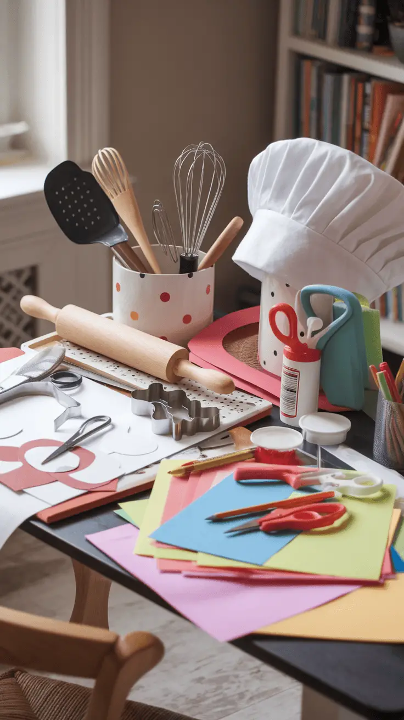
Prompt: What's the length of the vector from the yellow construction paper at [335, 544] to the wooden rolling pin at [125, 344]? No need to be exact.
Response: 0.5 meters.

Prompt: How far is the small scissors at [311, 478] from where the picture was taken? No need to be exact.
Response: 1.5 meters.

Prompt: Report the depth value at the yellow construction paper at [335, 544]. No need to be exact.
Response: 1.4 meters.

